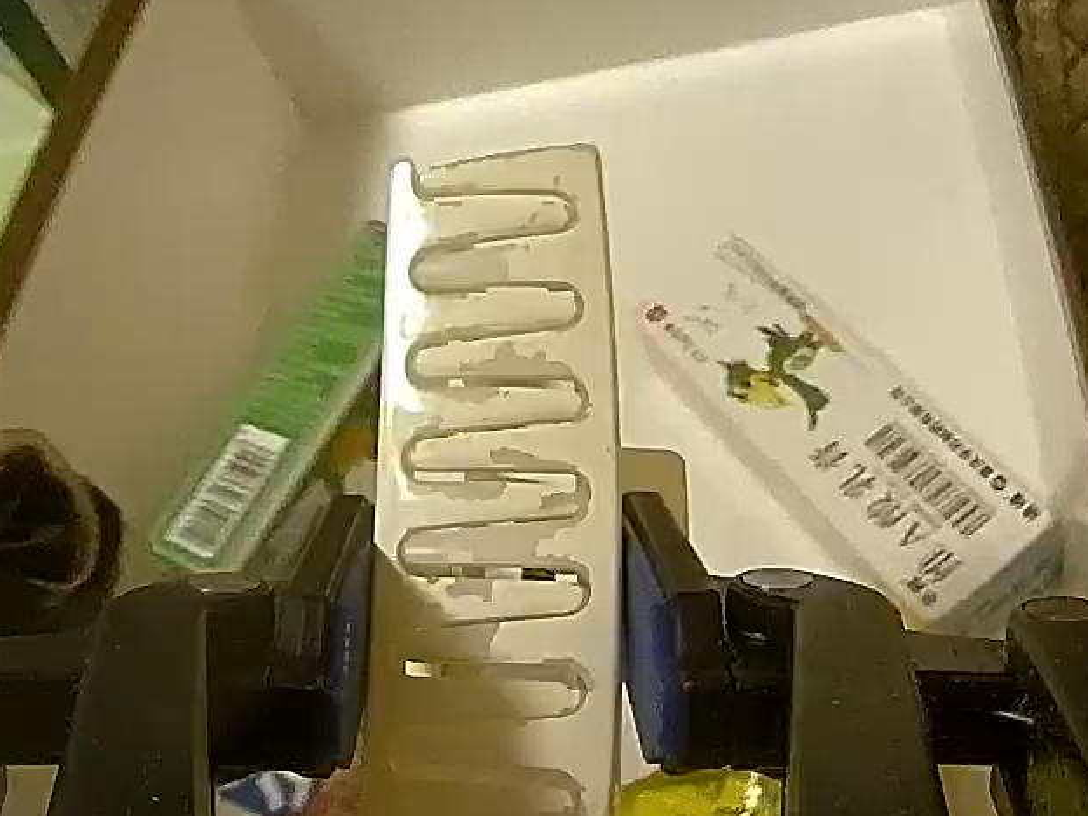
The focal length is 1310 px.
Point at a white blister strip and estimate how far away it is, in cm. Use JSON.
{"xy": [501, 520], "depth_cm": 12.9}
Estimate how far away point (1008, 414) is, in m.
0.32
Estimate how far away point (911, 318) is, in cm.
35.5
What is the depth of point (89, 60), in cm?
37.3
